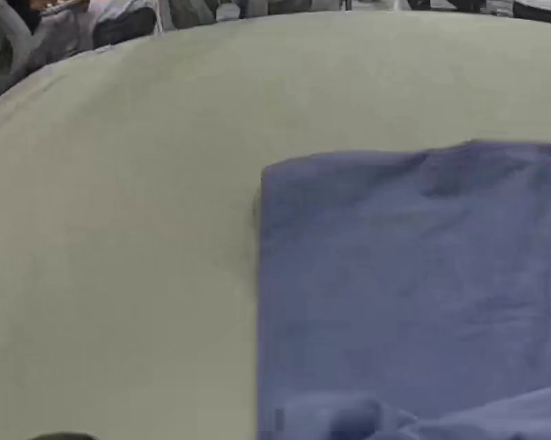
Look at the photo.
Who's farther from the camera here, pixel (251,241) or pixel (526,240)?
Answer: Pixel (251,241) is the farther one.
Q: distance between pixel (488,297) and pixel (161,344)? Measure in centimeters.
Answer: It comes to 15.9 cm.
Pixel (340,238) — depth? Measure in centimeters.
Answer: I'd estimate 20.7 cm.
